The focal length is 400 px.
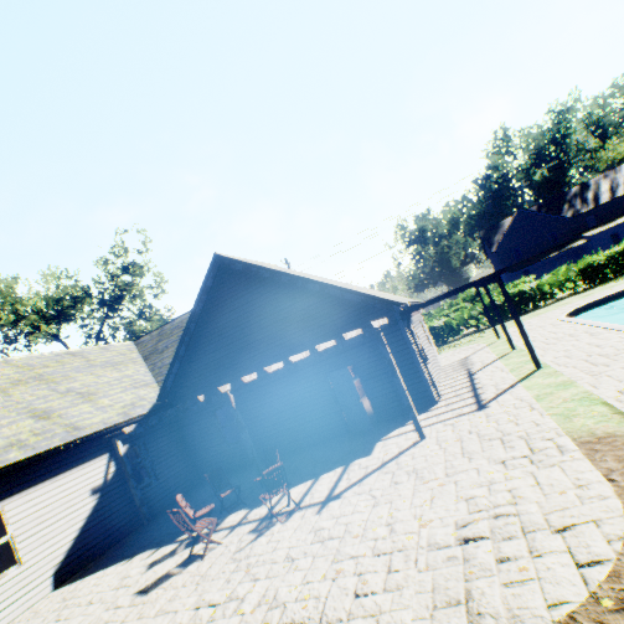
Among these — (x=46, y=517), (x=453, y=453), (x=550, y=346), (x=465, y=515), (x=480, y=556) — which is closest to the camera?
(x=480, y=556)

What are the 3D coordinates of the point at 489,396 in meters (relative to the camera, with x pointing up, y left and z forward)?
(-2.43, -4.99, 11.24)

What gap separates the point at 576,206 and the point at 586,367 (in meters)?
61.2

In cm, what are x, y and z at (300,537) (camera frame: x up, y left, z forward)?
(-416, 21, 701)

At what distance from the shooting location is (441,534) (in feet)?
17.7

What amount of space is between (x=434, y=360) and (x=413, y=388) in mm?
6115

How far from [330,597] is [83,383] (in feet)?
46.8

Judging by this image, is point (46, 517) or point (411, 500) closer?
point (411, 500)

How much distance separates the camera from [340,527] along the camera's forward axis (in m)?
6.78

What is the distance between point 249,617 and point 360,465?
4.99 meters

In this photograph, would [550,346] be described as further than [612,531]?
Yes

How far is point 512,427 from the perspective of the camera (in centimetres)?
825

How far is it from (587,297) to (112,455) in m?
25.7

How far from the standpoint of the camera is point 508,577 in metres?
4.11

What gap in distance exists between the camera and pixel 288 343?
14.3m

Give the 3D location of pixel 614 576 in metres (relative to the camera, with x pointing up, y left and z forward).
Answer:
(-2.48, -2.82, 3.63)

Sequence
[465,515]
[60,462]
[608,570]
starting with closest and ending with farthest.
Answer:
1. [608,570]
2. [465,515]
3. [60,462]

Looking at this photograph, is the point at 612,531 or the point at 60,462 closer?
the point at 612,531

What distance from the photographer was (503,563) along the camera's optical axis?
4.34 meters

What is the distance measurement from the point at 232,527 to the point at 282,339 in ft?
22.5

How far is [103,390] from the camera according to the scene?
1547cm

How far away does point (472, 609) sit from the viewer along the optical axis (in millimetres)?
3856

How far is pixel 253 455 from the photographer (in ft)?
37.1
